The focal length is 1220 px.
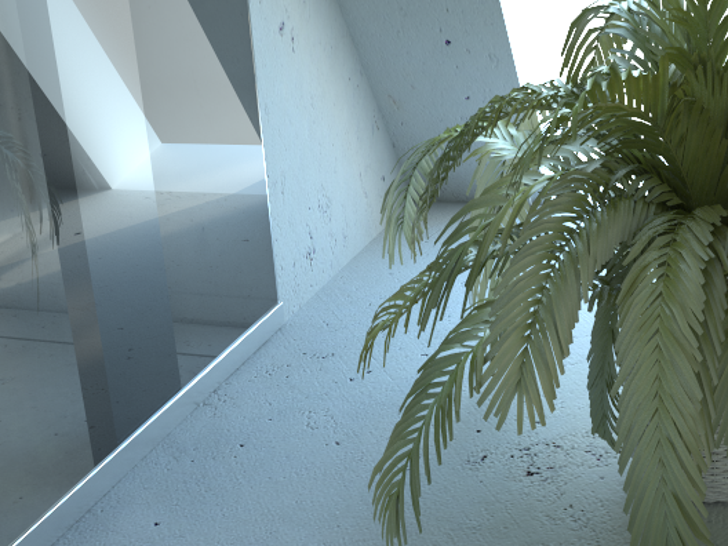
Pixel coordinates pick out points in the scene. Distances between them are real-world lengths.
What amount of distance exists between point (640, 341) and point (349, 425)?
878 millimetres

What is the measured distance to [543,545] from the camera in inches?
77.2

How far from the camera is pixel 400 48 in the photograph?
10.6 feet

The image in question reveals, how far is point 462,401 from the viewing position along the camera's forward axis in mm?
2462

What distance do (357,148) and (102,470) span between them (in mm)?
1403

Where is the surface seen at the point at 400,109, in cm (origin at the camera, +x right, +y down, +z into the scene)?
(10, -46, 343)

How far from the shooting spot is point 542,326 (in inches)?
66.1

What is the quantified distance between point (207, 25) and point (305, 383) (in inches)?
30.3

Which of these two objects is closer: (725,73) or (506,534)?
(725,73)

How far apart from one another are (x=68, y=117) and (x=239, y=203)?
0.67 meters

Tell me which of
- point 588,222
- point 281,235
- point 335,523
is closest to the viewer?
point 588,222

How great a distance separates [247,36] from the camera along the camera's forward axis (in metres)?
2.65

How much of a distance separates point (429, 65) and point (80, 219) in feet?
4.61

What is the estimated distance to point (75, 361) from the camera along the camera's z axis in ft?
6.88

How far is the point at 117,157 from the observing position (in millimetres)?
2190

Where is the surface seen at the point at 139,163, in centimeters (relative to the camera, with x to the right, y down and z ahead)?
(-42, -20, 226)

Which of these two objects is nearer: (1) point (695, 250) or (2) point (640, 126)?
(1) point (695, 250)

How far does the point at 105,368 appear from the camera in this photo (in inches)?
86.2

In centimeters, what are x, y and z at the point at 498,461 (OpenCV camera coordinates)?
(24, 34, 223)

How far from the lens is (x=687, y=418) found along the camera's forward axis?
63.1 inches

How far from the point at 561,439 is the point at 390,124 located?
4.74 ft

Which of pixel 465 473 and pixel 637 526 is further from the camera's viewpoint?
pixel 465 473

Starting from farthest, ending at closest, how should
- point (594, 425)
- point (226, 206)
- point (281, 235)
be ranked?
point (281, 235), point (226, 206), point (594, 425)
